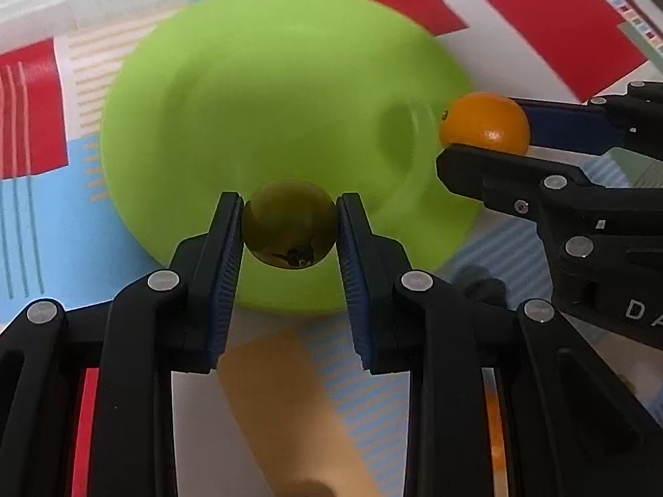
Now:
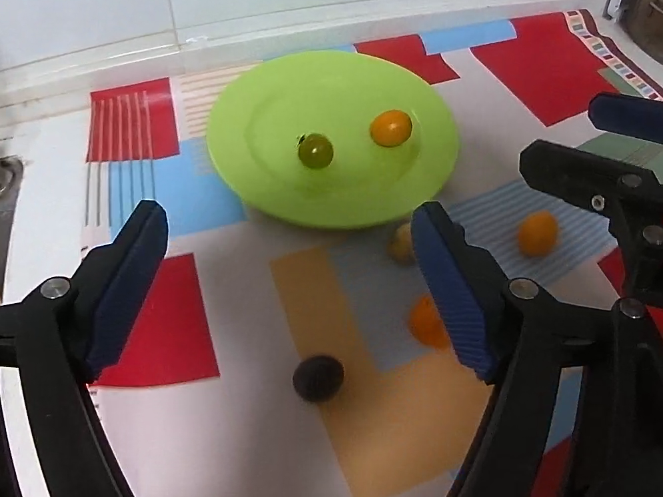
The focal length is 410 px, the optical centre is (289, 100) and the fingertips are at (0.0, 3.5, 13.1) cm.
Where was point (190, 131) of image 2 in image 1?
[83, 123]
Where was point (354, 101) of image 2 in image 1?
[326, 65]
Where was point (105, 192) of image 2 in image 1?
out of view
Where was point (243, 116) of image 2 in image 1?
[156, 100]
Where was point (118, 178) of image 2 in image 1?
out of view
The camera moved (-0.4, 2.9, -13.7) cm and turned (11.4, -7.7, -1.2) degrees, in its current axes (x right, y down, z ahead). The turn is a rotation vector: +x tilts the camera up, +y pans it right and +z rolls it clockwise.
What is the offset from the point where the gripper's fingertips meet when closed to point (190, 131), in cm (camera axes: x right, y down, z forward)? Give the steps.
Match in image 1: (83, 123)
Lens distortion: large, but it mostly cancels out here
With the camera's turn undone = (83, 123) rotated by (-11.4, 7.7, 1.2) degrees = (142, 200)
Disparity in y = 200 - 131 = 69 px
Pixels from centre = 200 - 100 = 100 px
Depth = (focal length * move down - pixels from centre * move ahead) / disparity = (410 * 2.9 - 100 * (-13.7)) / 69 = (1189 - (-1370)) / 69 = 2559 / 69 = 37.1 cm
Right of the camera: about -9.1 cm
Down from the camera: about 2.9 cm
From the fingertips = (right, down, depth) - fingertips = (-9.1, 2.9, 37.1) - (0.0, 3.5, 13.1) = (-9.1, -0.6, 24.0) cm
Between the fingers? no
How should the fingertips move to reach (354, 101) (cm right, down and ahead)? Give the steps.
Match in image 1: (326, 65)
Lens distortion: small
With the camera's turn undone = (326, 65) rotated by (-11.4, 7.7, 1.2) degrees = (383, 149)
Disparity in y = 149 - 101 = 48 px
Pixels from centre = 149 - 100 = 49 px
Depth = (focal length * move down - pixels from centre * move ahead) / disparity = (410 * 2.9 - 49 * (-13.7)) / 48 = (1189 - (-671.3)) / 48 = 1860.3 / 48 = 38.8 cm
Right of the camera = (x - centre x) * depth / focal length = (354 - 289) * 38.8 / 410 = 6.2 cm
Down from the camera = (y - centre y) * depth / focal length = (101 - 100) * 38.8 / 410 = 0.1 cm
From the fingertips = (right, down, depth) - fingertips = (6.2, 0.1, 38.8) - (0.0, 3.5, 13.1) = (6.2, -3.4, 25.7) cm
Between the fingers? no
